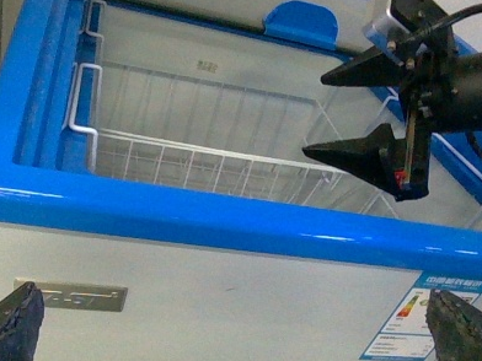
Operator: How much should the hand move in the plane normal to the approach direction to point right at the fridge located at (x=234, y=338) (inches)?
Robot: 1.0 inches to the right, then 7.9 inches down.
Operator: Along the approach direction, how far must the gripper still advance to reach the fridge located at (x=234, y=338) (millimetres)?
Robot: 187 millimetres.
